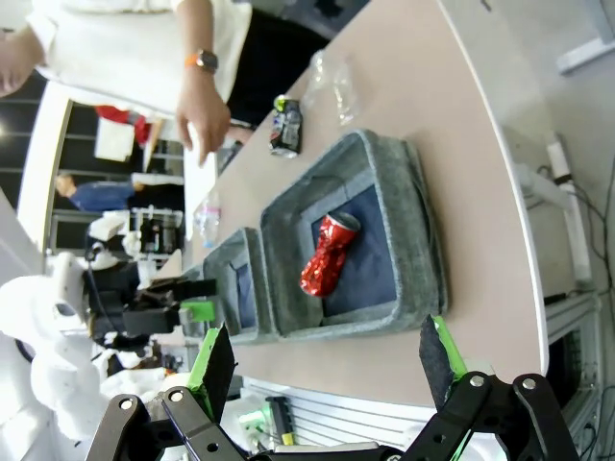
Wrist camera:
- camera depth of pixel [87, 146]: 204 inches
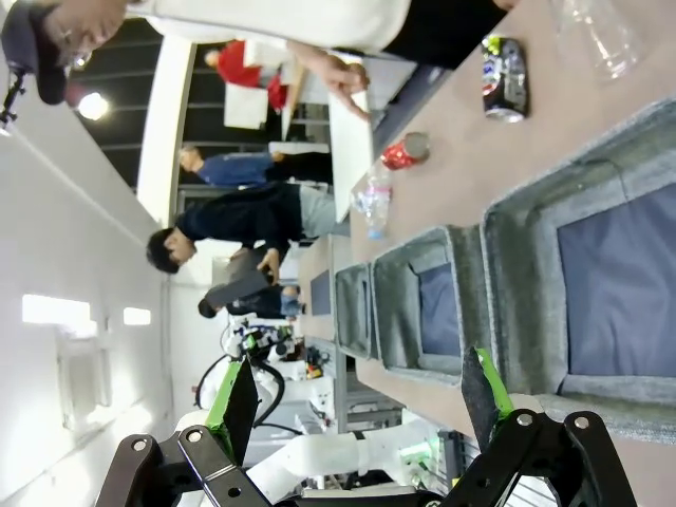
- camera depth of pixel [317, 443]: 35 inches
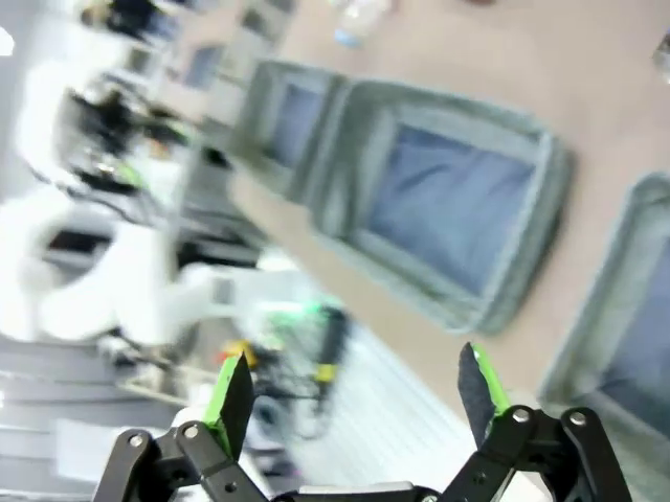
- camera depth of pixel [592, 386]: 11 inches
